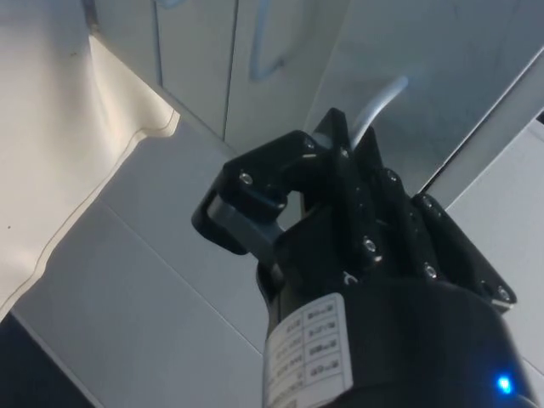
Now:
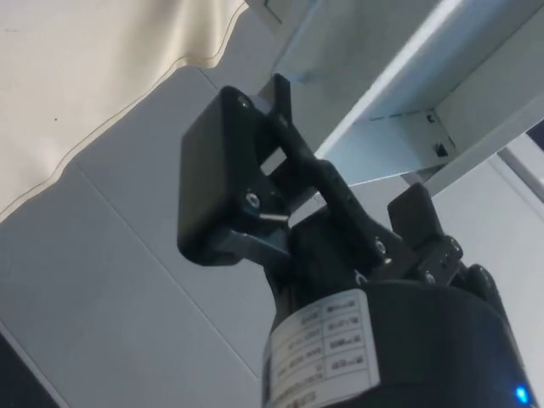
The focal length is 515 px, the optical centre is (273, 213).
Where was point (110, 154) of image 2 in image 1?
[149, 203]
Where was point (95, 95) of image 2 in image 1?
[46, 194]
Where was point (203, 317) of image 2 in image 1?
[261, 356]
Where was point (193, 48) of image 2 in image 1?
[143, 121]
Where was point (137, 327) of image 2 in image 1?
[199, 372]
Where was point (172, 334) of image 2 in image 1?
[233, 376]
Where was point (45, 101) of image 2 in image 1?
out of view
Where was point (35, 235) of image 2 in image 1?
[95, 291]
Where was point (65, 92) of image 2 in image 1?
[5, 203]
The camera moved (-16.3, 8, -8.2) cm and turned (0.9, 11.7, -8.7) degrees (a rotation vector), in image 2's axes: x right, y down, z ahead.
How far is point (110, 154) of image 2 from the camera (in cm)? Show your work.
Same point in image 1: (149, 203)
Lens distortion: small
Without the rotation = (149, 203) rotated by (-0.9, -11.7, 8.7) degrees = (33, 182)
Shift in x = 33 − 110 = -77 px
Pixels from centre = 33 − 273 = -240 px
Depth = (focal length × move right − pixels from centre × move ahead) / shift = (515 × (-16.3) − (-240) × (-8.2)) / (-77) = (-8394.5 − 1968) / (-77) = -10362.5 / (-77) = 134.6 cm
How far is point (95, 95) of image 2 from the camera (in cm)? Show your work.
Same point in image 1: (46, 194)
Lens distortion: small
Without the rotation = (46, 194) rotated by (-0.9, -11.7, 8.7) degrees = (-88, 153)
Shift in x = -88 − 95 = -183 px
Pixels from centre = -88 − 273 = -361 px
Depth = (focal length × move right − pixels from centre × move ahead) / shift = (515 × (-16.3) − (-361) × (-8.2)) / (-183) = (-8394.5 − 2960.2) / (-183) = -11354.7 / (-183) = 62.0 cm
